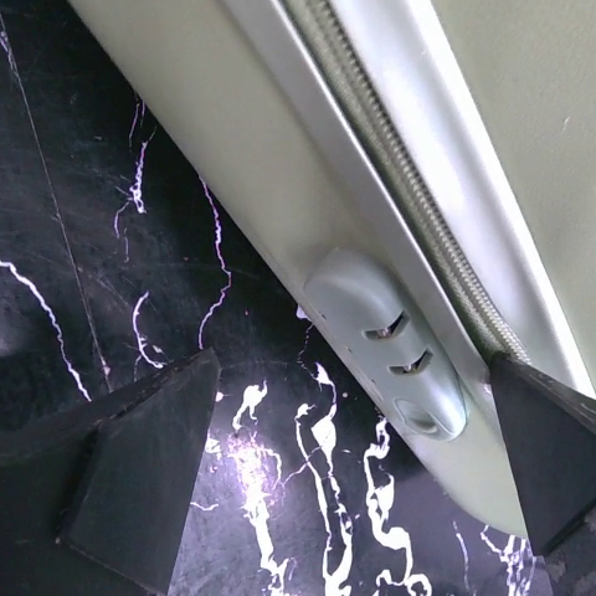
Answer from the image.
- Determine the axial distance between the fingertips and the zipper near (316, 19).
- about 0.8 in
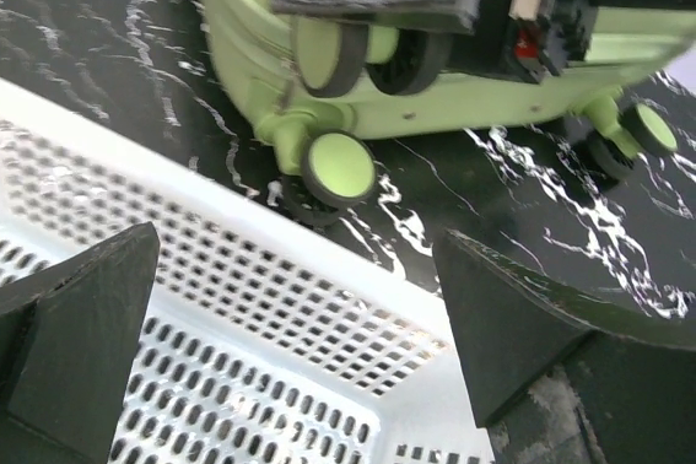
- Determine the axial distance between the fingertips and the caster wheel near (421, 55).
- about 3.3 in
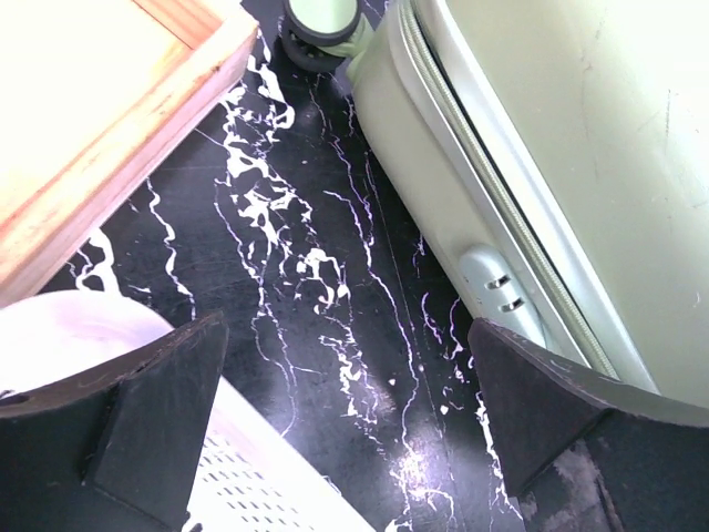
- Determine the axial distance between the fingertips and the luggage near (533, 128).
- about 4.1 in
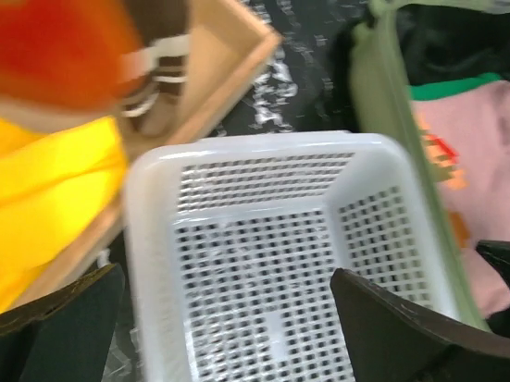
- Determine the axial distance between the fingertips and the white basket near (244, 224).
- about 6.8 in
